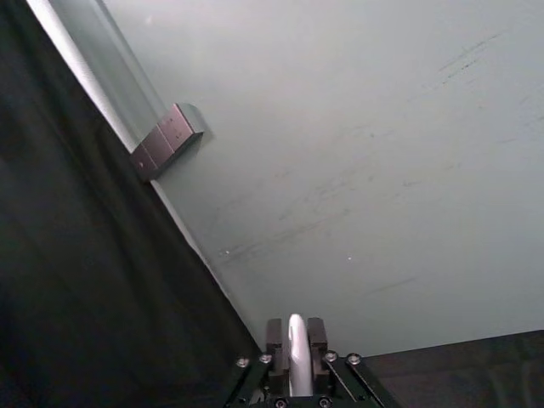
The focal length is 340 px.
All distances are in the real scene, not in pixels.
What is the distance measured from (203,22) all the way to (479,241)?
0.734m

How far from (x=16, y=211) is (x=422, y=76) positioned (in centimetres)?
95.2

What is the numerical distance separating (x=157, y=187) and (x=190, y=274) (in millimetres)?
276

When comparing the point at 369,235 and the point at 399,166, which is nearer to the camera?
the point at 399,166

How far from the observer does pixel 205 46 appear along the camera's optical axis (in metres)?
0.767

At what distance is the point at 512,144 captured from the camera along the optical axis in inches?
21.49

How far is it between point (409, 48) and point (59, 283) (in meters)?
0.936

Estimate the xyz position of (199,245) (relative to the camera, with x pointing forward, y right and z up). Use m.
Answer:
(0.994, -0.214, -0.121)

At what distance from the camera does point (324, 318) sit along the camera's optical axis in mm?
849

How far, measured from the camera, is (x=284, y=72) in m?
0.695

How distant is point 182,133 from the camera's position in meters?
0.834

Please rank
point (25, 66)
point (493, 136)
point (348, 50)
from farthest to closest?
point (25, 66) → point (348, 50) → point (493, 136)

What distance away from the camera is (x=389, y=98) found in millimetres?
613

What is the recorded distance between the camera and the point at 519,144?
0.541 meters

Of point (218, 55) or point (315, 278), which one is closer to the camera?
point (218, 55)

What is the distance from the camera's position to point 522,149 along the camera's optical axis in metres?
0.542

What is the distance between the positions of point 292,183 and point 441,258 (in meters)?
0.345

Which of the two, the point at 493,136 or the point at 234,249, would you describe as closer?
the point at 493,136

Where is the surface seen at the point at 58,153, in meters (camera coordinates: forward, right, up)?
(0.897, -0.577, 0.138)

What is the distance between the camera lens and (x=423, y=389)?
33.2 cm

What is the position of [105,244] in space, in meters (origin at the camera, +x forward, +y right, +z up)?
(0.908, -0.452, -0.109)

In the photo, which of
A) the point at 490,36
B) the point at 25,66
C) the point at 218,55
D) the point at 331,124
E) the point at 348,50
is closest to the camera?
the point at 490,36

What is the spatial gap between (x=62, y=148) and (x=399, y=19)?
875mm
